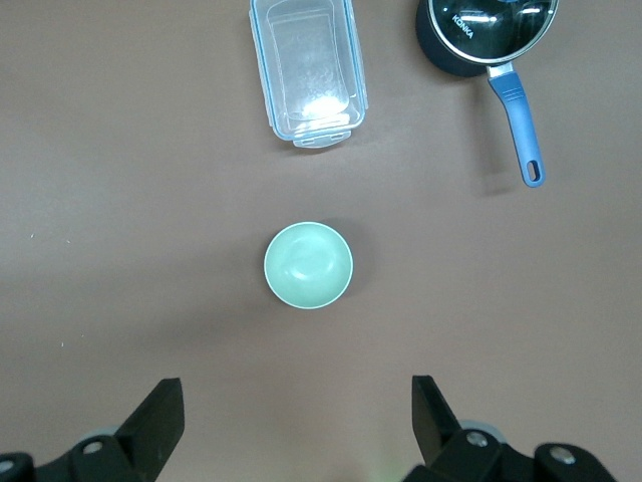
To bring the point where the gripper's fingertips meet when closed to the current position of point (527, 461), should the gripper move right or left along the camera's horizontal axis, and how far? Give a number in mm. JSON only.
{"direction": "right", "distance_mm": 65}

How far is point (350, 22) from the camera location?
0.531 meters

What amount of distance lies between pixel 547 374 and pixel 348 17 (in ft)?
2.138

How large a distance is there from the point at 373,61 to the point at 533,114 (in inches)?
10.32

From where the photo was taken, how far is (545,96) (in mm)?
596

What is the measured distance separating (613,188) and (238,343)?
66.1 cm

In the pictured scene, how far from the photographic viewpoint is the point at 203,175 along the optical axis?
612 millimetres

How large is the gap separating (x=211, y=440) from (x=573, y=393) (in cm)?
63.4

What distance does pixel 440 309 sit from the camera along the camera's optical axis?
644mm

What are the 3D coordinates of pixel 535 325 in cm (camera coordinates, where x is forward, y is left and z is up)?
(64.8, -35.6, -14.0)

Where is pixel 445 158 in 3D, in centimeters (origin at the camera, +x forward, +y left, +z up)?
(61.0, -19.3, 13.3)

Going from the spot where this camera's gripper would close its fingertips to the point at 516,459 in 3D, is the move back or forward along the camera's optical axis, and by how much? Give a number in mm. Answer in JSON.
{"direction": "back", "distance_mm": 61}

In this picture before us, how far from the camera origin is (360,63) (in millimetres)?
538

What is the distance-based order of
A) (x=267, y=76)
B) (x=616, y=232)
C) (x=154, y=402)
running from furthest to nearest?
(x=616, y=232) > (x=267, y=76) > (x=154, y=402)

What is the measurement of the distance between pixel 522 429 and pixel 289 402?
0.410 meters

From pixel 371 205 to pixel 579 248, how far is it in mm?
349

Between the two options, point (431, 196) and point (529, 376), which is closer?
point (431, 196)

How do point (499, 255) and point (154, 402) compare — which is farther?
point (499, 255)

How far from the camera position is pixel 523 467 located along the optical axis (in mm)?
99

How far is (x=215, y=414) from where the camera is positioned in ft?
2.187

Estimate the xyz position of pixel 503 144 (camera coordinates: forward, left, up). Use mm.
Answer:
(607, -282, 155)

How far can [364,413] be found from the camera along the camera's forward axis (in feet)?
2.192

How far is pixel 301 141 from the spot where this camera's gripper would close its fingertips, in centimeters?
44.7

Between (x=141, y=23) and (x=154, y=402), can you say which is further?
(x=141, y=23)

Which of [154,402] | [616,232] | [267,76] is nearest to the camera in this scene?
[154,402]

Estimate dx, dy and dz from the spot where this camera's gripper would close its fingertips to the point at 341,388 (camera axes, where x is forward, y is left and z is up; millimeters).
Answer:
(498, -42, -189)

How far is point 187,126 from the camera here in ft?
1.969
